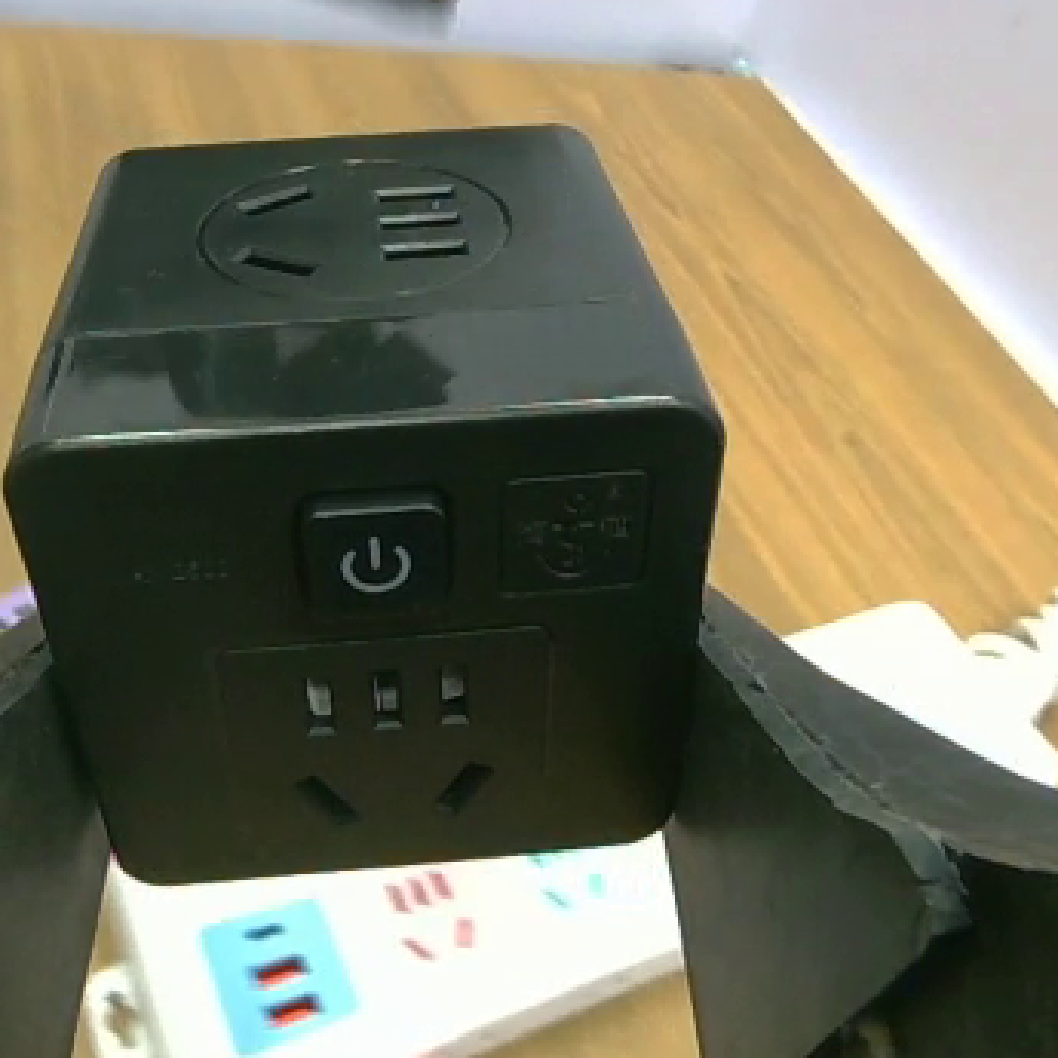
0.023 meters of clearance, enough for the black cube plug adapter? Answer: no
